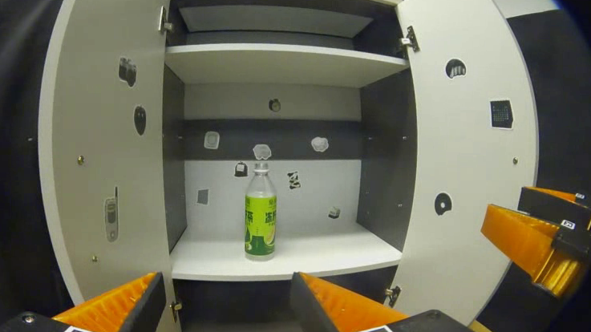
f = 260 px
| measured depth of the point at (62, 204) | 0.113 m |
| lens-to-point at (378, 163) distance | 0.647 m |
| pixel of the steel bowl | Not in the image |
